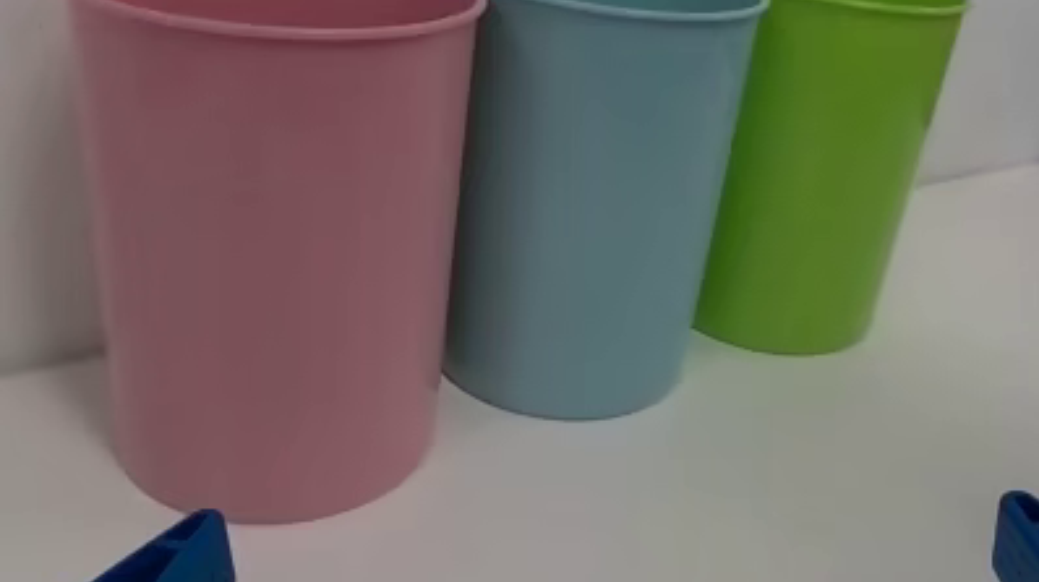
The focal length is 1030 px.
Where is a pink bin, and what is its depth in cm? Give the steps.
Position in the image: (275, 181)
Edge pixels: (96, 219), (450, 244)
Size in pixels = √((450 − 96)² + (244 − 219)²) = 355 px
Physical size ≈ 14.3 cm
Distance = focal length × physical size / size in pixels = 1030 × 14.3 / 355 = 41.5 cm
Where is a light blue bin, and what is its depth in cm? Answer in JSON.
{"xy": [601, 123], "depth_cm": 47.7}
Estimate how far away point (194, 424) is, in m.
0.43
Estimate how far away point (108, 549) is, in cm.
42.6
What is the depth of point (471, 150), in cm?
50.6
